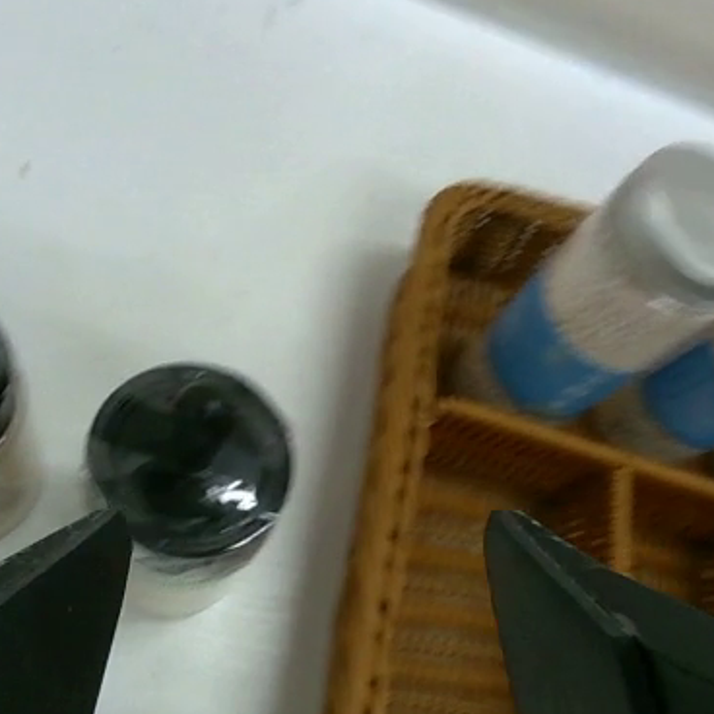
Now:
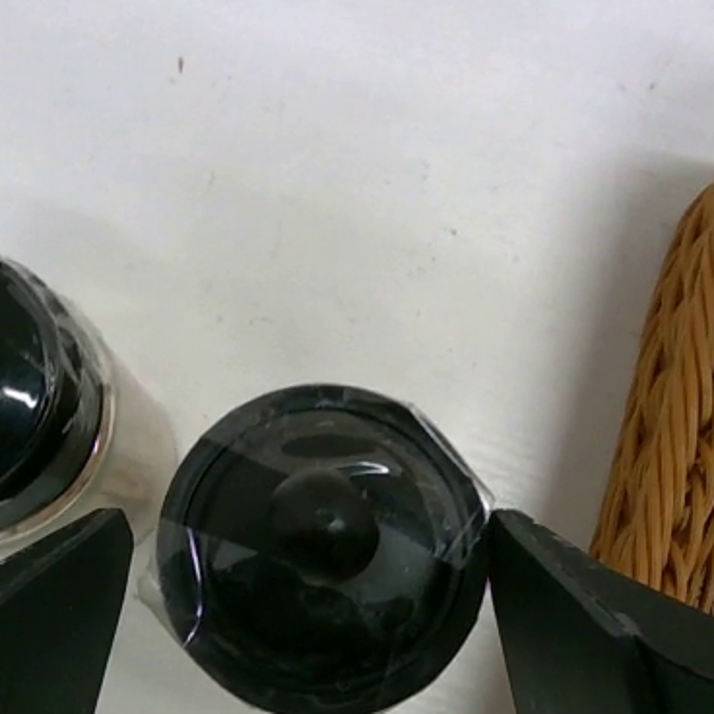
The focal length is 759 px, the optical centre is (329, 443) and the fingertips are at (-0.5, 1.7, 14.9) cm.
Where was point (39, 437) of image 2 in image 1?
out of view
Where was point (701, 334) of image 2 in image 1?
[409, 348]
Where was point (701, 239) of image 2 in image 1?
[405, 294]
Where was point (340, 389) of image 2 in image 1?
[198, 368]
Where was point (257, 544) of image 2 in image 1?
[154, 451]
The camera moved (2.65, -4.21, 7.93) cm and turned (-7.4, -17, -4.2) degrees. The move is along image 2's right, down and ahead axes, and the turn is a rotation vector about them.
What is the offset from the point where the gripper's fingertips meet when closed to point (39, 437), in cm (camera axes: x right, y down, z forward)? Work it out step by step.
Same point in image 1: out of view, so can't triangulate
Estimated depth: about 14.5 cm
Right of the camera = (x - centre x) * depth / focal length = (39 - 329) * 14.5 / 759 = -5.5 cm
Down from the camera = (y - centre y) * depth / focal length = (437 - 443) * 14.5 / 759 = -0.1 cm
From the fingertips = (right, down, depth) - fingertips = (-5.5, -0.1, 14.5) - (-0.5, 1.7, 14.9) = (-5.0, -1.8, -0.4) cm
Would the fingertips close on that exact spot? no
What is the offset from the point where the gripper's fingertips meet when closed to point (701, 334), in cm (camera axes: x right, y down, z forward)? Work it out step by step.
Same point in image 1: (409, 348)
Lens distortion: small
Without the rotation = (409, 348) rotated by (7.4, 17, 4.2) degrees = (669, 249)
Disparity in y = 249 - 334 = -85 px
Pixels from centre = 249 - 443 = -194 px
Depth = (focal length * move down - pixels from centre * move ahead) / disparity = (759 * (-4.21) - (-194) * 7.93) / (-85) = (-3195.39 - (-1538.42)) / (-85) = -1656.97 / (-85) = 19.5 cm
Right of the camera = (x - centre x) * depth / focal length = (701 - 329) * 19.5 / 759 = 9.6 cm
Down from the camera = (y - centre y) * depth / focal length = (334 - 443) * 19.5 / 759 = -2.8 cm
From the fingertips = (right, down, depth) - fingertips = (9.6, -2.8, 19.5) - (-0.5, 1.7, 14.9) = (10.1, -4.5, 4.6) cm
Would the fingertips close on that exact spot? no
